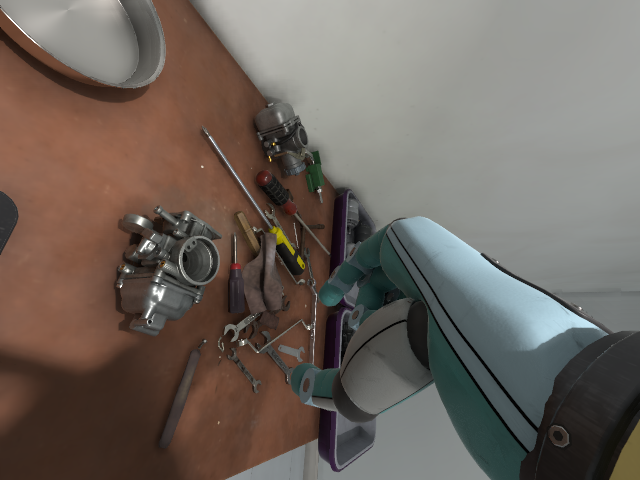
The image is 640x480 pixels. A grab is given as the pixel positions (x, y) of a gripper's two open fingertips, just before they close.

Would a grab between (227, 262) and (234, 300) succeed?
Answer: No

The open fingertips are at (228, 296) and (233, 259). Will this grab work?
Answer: No

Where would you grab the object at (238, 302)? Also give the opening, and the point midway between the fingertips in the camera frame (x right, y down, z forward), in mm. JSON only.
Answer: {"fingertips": [[217, 277], [243, 277]], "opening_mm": 54, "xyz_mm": [-129, 55, 421]}

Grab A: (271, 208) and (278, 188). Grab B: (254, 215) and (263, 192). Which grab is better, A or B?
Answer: A

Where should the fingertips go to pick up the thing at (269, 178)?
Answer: [[257, 197], [263, 167]]

